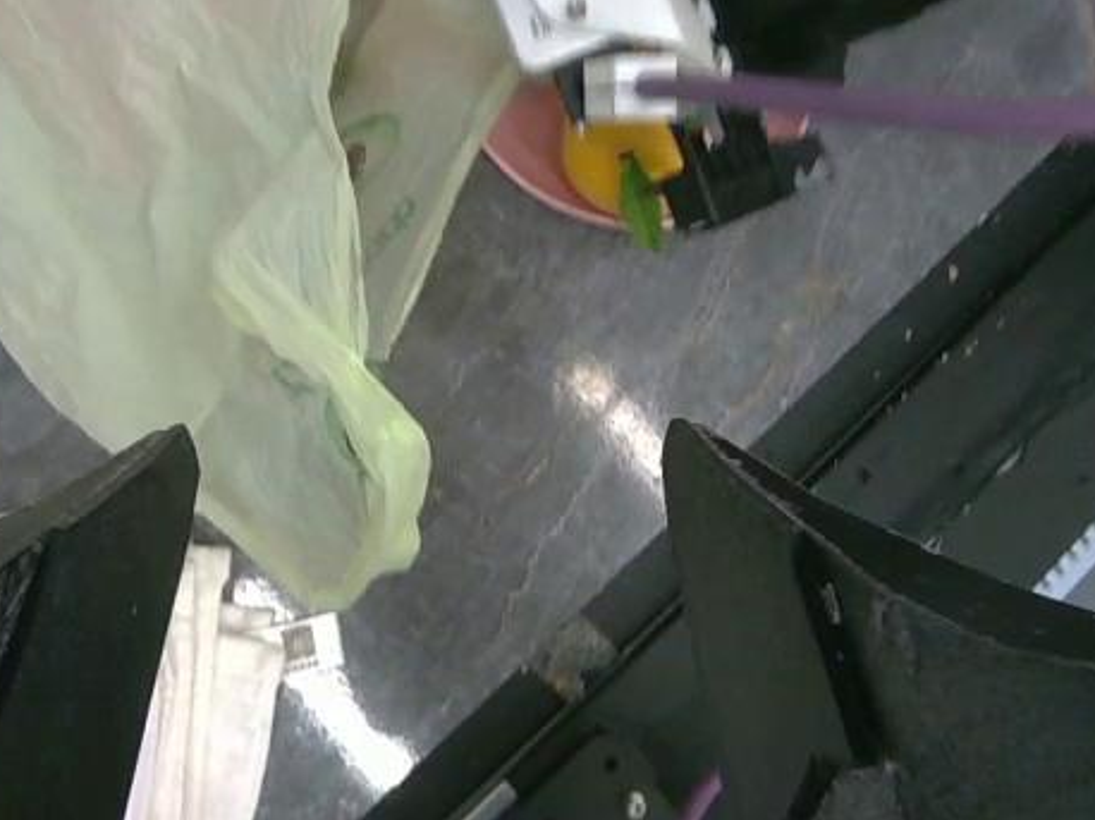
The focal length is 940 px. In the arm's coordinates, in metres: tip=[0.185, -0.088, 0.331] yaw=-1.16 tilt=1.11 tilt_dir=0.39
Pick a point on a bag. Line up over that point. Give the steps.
Bag: at (58, 20)
Going straight down, the gripper lands at: (419, 488)
Error right in the picture: about -0.129 m
Error up in the picture: about 0.170 m
Picture right, in the arm's axes = (cos(yaw), sin(yaw)) = (cos(-1.16), sin(-1.16)) = (0.399, -0.917)
Picture up, in the arm's axes = (-sin(yaw), cos(yaw)) = (0.917, 0.399)
Move = error right * picture right + error up * picture up = -0.129 * (0.399, -0.917) + 0.170 * (0.917, 0.399) = (0.104, 0.186) m
Goal = tip + move = (0.185, -0.088) + (0.104, 0.186) = (0.289, 0.098) m
Length of the move = sqrt(0.104^2 + 0.186^2) = 0.213 m
Lined up already (within 0.02 m)? 0.213 >= 0.02, so no
